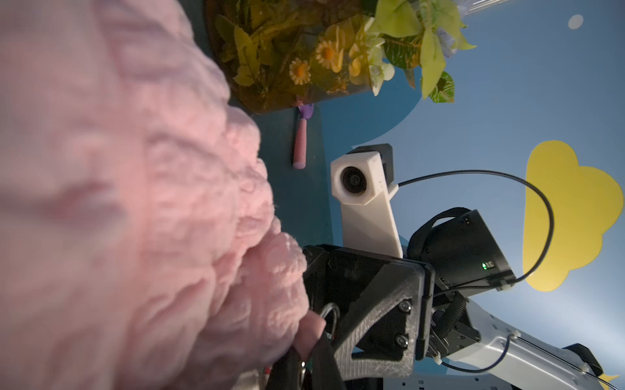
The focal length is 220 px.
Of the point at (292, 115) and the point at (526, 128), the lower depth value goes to the point at (292, 115).
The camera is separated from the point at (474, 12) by 51.5 centimeters.
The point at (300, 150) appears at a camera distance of 41.2 centimeters.
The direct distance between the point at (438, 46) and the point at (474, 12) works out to 54.7 centimeters.
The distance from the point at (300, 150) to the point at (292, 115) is 7.2 centimeters.
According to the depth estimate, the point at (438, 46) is 17.2 centimeters from the camera.
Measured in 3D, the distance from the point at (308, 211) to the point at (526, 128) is 54.2 centimeters.
